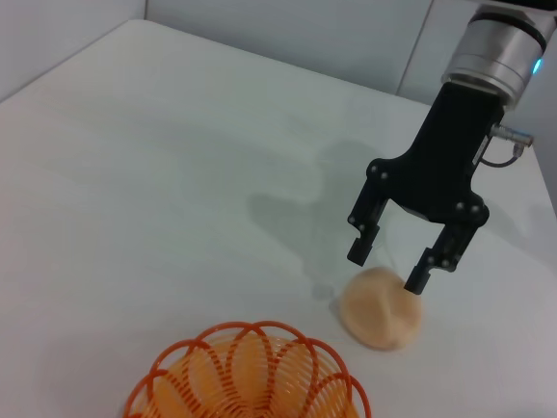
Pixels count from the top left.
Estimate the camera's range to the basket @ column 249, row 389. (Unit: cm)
The camera is 37.0 cm from the basket @ column 249, row 389.
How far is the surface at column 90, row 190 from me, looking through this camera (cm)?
Maybe 50.5 cm.
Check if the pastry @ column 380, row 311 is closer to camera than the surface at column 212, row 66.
yes
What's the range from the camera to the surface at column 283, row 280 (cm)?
The depth is 47.5 cm.
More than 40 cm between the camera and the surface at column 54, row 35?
yes
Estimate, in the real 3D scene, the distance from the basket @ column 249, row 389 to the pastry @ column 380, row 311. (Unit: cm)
Just about 12.4 cm.
